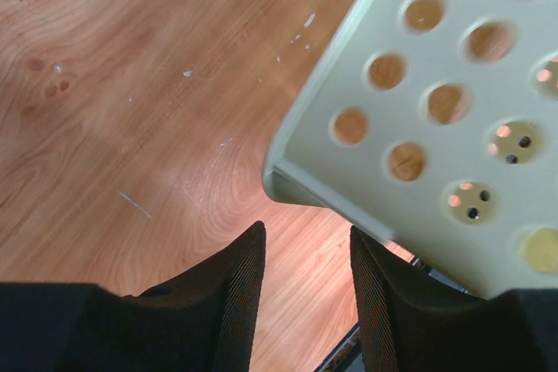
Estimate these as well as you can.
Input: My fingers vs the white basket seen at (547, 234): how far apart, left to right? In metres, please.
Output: right: 0.070 m
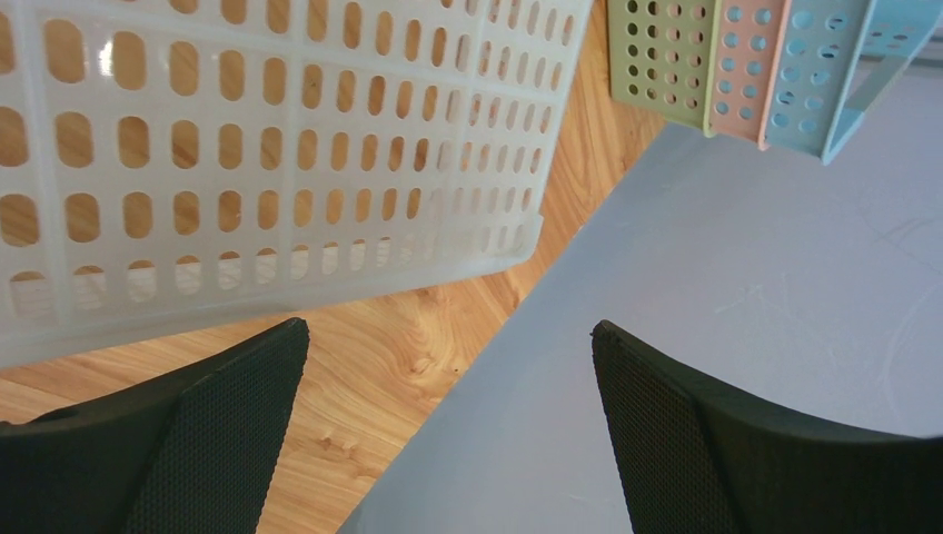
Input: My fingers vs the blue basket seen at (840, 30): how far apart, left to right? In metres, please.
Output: right: 0.194 m
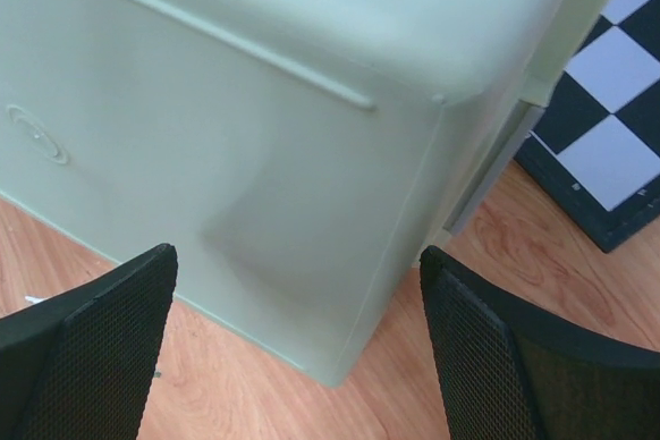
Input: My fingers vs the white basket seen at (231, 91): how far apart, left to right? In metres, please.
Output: left: 0.011 m
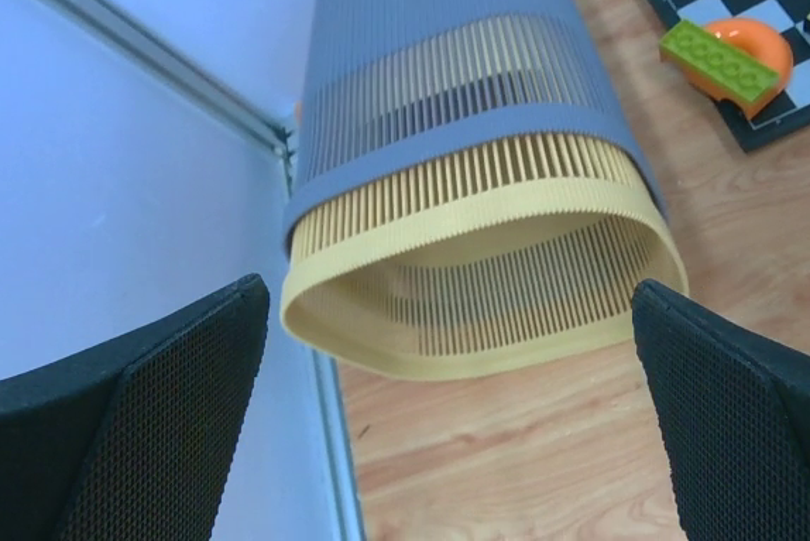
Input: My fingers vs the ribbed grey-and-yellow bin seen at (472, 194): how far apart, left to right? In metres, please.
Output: right: 0.009 m
